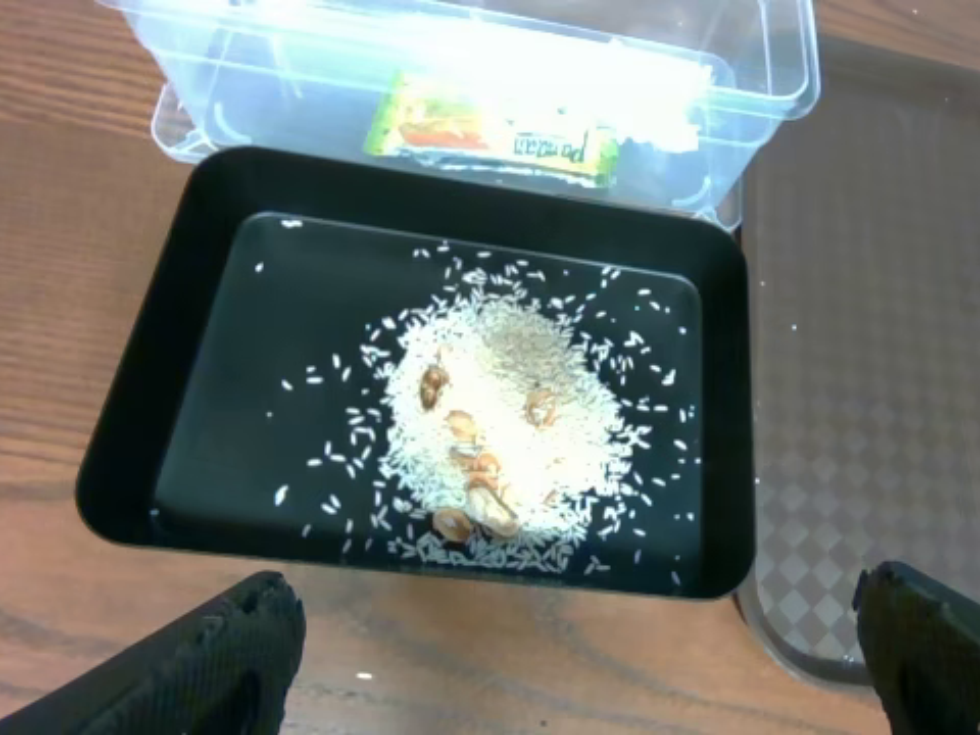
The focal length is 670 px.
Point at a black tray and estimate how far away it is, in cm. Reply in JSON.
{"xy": [207, 437], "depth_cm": 29.7}
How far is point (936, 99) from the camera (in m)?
0.466
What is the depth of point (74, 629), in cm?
26.4
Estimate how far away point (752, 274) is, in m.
0.382
